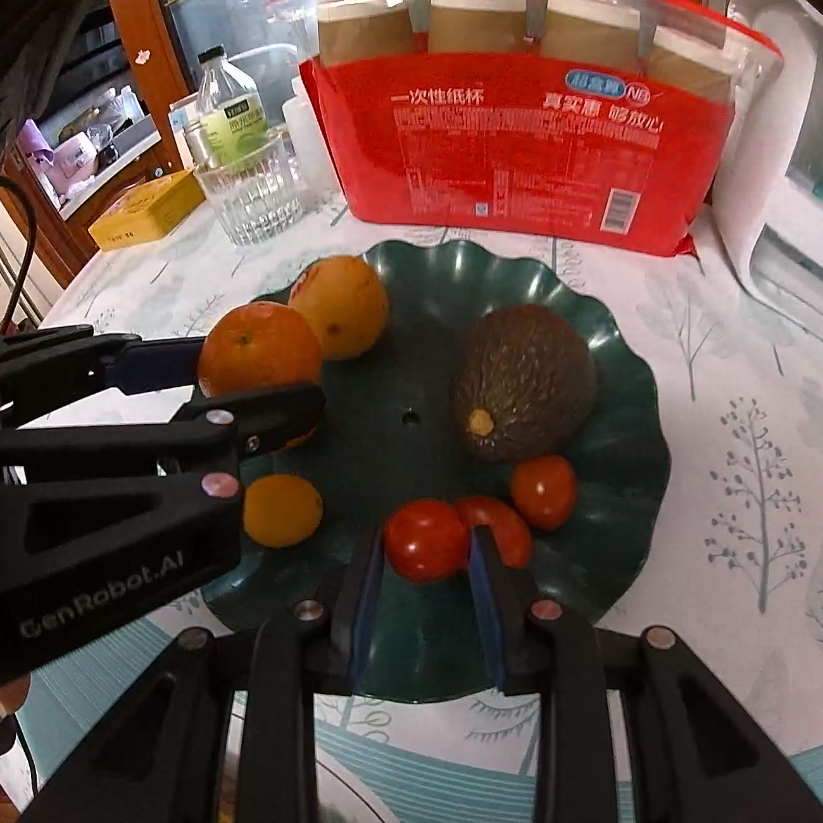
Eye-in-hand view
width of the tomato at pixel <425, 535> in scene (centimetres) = 2.5
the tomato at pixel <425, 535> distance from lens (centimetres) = 11.1
